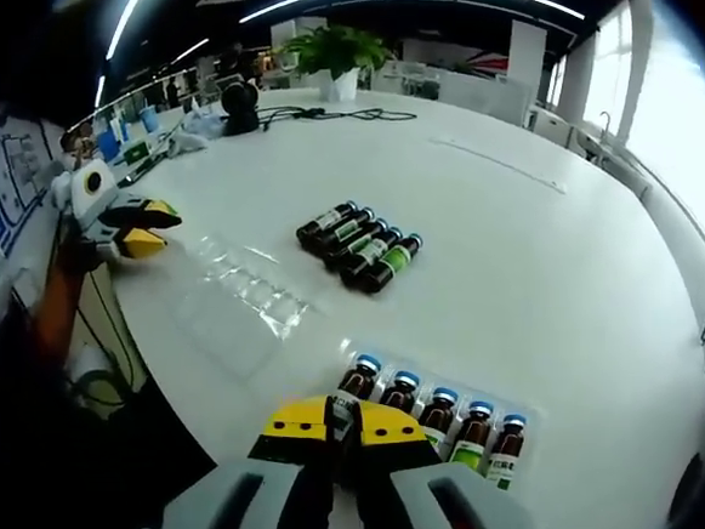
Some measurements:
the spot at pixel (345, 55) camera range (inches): 24.9
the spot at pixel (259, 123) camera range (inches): 22.0
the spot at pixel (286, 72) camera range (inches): 142.9
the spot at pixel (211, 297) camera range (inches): 7.6
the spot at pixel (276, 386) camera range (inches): 5.6
